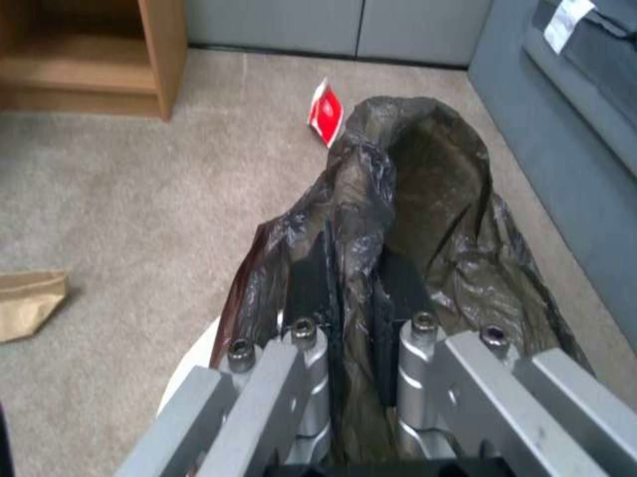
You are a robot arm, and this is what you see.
Operator: How far away does pixel (65, 248) sit from the point where this was shot, in mm? Just the number.
Robot: 623
Operator: Looking at this photo, what's the depth of pixel (520, 34), in mm? Just the number.
Robot: 908
Operator: What depth would a depth sensor at the camera report for pixel (140, 393), in mm? Just the number.
Robot: 496
Operator: What distance is pixel (569, 296) from the camera at, in mm? Just the number.
Robot: 707
Operator: does pixel (199, 89) sit closer to the lens than pixel (40, 259) does
Robot: No
Operator: Not the pixel distance, the real one: how far is pixel (199, 89) from pixel (140, 393), in mm? Just the number.
Robot: 704
